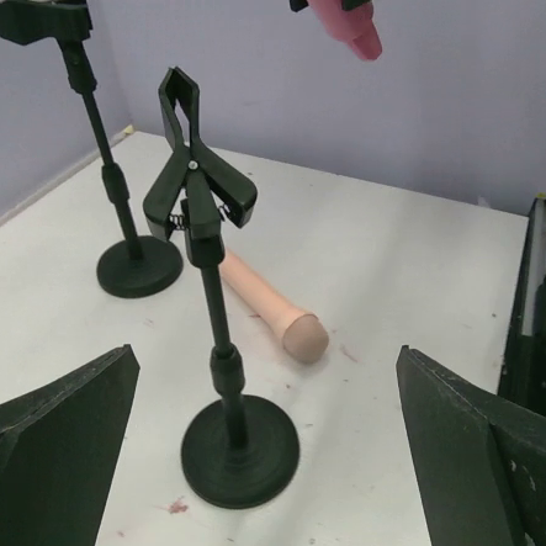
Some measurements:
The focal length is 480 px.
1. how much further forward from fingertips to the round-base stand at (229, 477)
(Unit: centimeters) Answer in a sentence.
Along the gripper's pointing direction, the round-base stand at (229, 477) lies ahead of the fingertips by 7 centimeters.
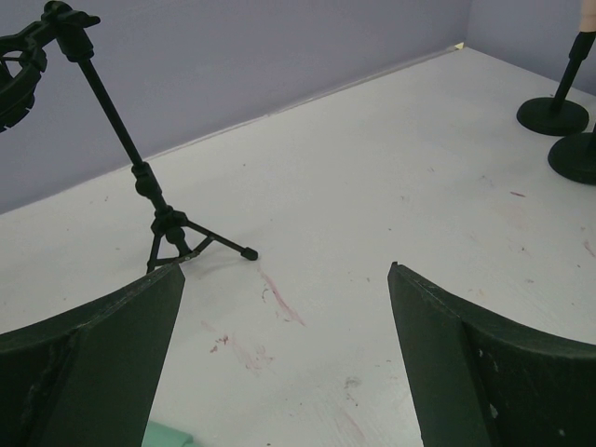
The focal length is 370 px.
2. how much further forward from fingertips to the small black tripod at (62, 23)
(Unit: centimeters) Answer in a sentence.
Along the gripper's pointing direction, the small black tripod at (62, 23) lies ahead of the fingertips by 20 centimeters.
